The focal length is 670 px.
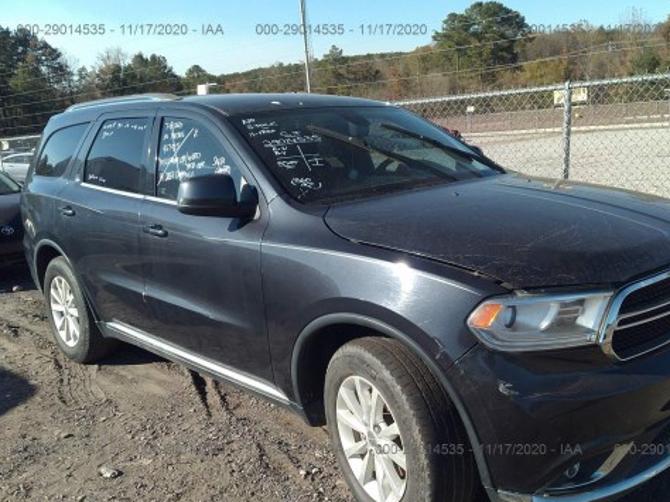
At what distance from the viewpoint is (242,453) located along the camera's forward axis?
3.59 m

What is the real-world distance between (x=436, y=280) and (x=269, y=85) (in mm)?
32100

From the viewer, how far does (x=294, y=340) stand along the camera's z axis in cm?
303

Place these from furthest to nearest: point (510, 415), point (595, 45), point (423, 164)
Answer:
point (595, 45)
point (423, 164)
point (510, 415)

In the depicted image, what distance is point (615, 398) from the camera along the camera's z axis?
2.30 m

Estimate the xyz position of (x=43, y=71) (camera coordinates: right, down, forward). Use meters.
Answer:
(-15.78, -9.70, 37.26)

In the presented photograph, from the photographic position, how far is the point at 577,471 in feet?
7.83

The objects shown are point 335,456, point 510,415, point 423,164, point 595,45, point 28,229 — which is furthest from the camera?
point 595,45

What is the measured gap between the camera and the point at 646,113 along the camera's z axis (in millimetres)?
35967

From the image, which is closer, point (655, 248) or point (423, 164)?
point (655, 248)

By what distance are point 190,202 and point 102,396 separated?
6.70 feet

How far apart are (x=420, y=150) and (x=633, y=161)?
15904 millimetres

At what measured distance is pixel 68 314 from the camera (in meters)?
5.14

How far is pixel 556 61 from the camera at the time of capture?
4838cm

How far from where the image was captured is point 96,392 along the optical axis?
4625 mm

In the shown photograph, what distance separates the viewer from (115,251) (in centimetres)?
425

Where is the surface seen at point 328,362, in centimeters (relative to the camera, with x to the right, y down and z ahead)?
(-3, 52, 309)

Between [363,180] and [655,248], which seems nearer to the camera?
[655,248]

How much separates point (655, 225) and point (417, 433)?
137cm

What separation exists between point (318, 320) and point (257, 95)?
1.91 m

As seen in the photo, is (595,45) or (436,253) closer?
(436,253)

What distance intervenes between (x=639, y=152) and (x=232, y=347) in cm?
2097

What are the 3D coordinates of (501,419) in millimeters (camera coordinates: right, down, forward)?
(583, 591, 2291)
